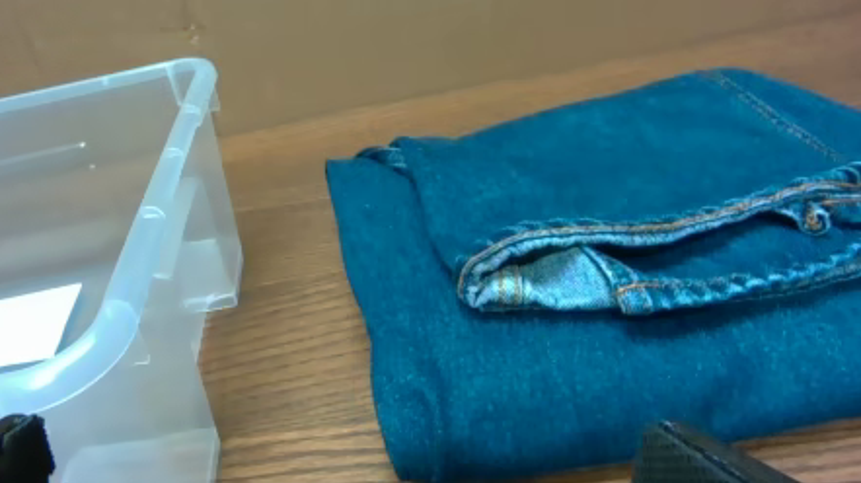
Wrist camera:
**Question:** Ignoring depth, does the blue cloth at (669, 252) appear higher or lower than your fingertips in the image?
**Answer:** higher

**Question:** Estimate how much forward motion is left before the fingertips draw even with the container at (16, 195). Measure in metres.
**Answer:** 0.328

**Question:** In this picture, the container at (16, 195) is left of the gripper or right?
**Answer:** left

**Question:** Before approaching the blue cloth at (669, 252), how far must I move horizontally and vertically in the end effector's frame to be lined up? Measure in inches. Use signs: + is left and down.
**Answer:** [-6.0, 2.6]

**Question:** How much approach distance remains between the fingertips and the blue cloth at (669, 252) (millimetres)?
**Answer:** 191

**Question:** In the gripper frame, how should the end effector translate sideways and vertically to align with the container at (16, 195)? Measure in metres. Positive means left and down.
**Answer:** [0.226, 0.094]

